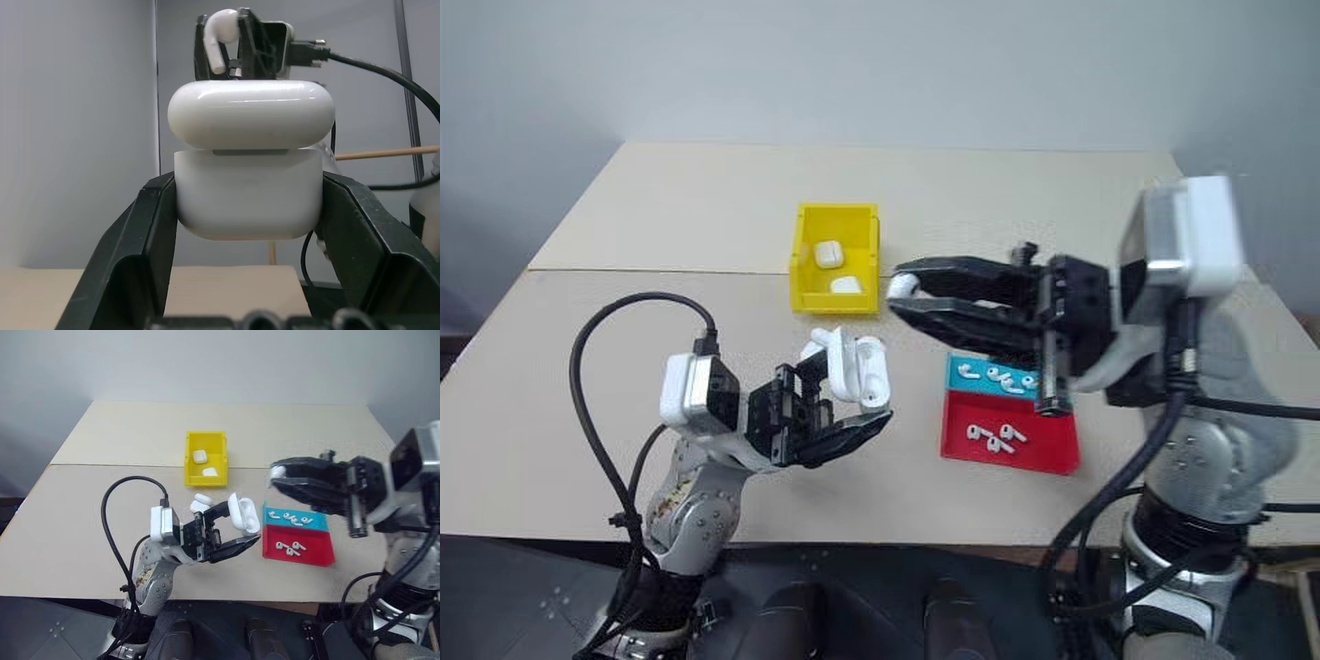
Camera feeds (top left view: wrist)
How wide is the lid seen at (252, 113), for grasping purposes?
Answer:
2.0 centimeters
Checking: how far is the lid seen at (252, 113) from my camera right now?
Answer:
7.5 centimeters
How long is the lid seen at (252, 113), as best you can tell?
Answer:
4.8 centimeters
